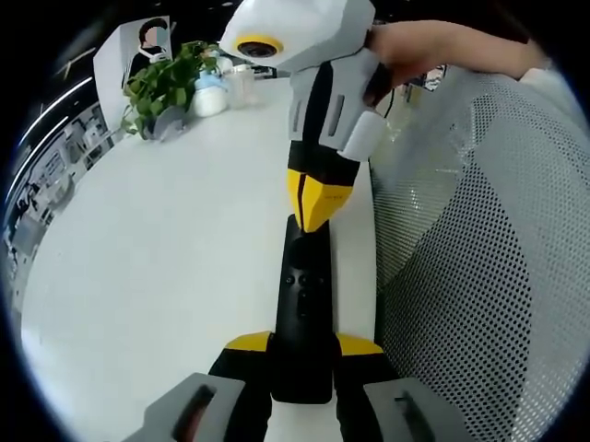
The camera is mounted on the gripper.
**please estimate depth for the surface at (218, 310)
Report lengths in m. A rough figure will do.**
0.14 meters.

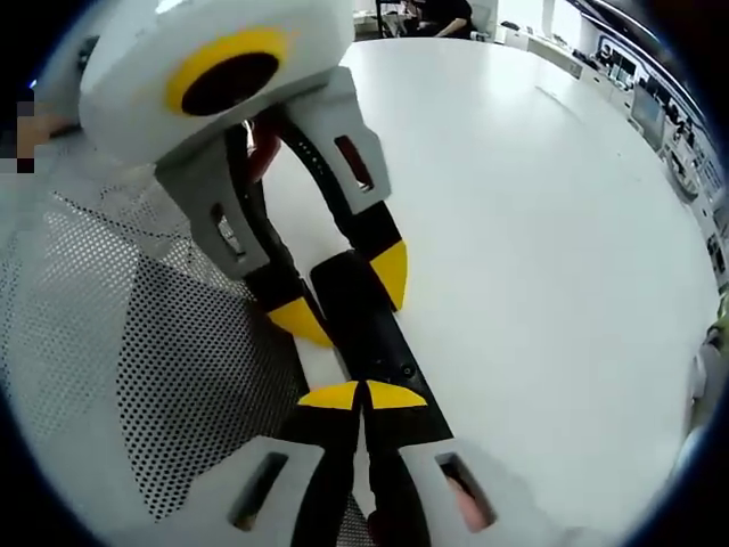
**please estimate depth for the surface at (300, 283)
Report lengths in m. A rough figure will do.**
0.13 meters.

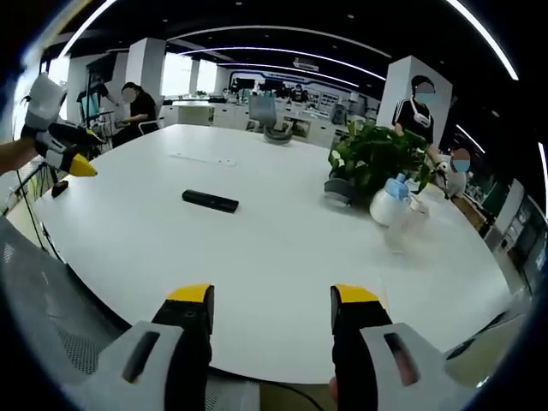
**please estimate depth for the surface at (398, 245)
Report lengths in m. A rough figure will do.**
0.41 meters.

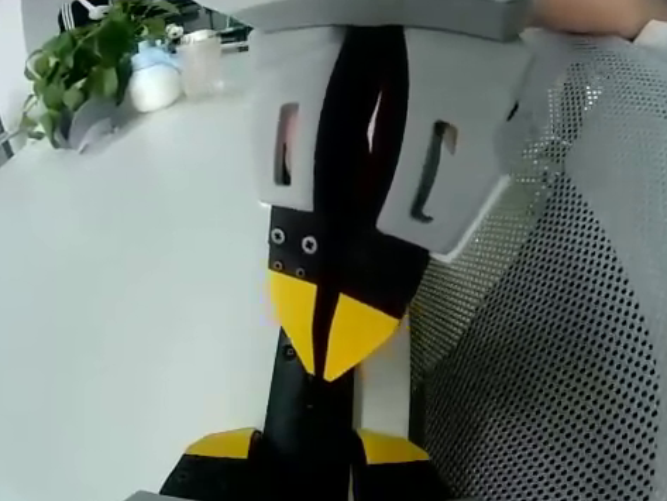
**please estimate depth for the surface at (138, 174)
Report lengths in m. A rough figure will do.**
0.29 meters.

